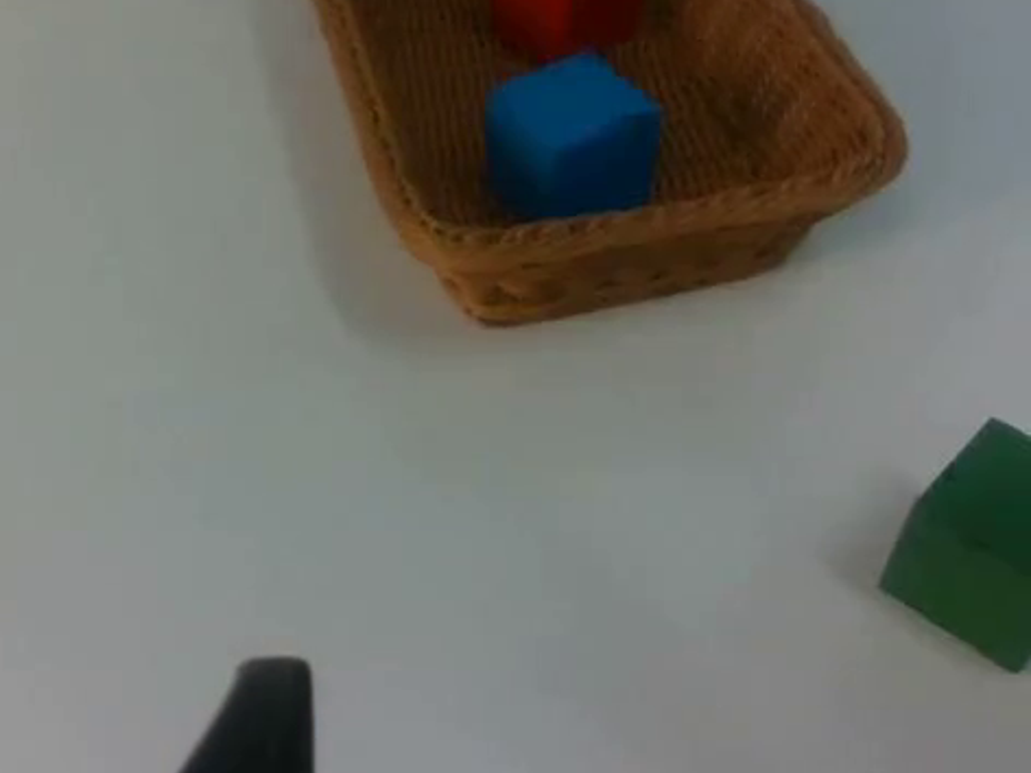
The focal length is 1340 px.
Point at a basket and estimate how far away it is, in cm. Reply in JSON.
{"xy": [614, 247], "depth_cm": 47.8}
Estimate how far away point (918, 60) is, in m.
0.631
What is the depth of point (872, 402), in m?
0.497
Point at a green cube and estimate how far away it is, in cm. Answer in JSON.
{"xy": [973, 544], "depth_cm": 40.3}
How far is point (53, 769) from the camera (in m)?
0.420
